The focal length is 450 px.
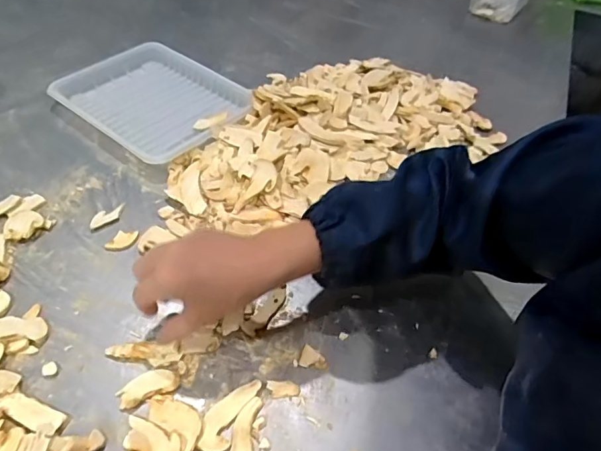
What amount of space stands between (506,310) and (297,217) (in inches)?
9.70

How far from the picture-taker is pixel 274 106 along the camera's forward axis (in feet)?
2.069

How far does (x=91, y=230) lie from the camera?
1.681ft

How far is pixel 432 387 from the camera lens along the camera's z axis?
410 millimetres

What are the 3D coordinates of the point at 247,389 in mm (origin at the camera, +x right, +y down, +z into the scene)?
(-46, 141, 396)

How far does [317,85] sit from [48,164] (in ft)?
1.250

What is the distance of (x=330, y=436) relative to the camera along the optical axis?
0.377 m

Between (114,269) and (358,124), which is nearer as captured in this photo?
(114,269)

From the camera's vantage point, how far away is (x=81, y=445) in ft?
1.160

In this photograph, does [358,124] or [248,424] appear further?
[358,124]

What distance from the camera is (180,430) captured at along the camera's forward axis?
36.8cm

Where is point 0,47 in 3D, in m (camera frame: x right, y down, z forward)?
(-0.527, -0.313, 0.790)

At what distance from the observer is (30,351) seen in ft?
1.346

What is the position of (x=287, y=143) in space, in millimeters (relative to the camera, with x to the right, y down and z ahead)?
(-16, -103, 568)

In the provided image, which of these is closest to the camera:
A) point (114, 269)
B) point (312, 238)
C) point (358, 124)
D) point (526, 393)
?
point (526, 393)

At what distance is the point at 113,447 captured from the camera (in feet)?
1.185

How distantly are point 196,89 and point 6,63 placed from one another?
334 mm

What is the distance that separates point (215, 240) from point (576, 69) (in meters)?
1.830

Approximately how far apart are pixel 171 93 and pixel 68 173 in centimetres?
21.5

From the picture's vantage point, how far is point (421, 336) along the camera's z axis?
44.3 centimetres

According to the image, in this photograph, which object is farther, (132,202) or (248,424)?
(132,202)

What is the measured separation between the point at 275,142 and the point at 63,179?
0.270m

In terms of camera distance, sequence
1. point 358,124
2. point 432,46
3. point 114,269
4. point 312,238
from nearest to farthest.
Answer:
1. point 312,238
2. point 114,269
3. point 358,124
4. point 432,46
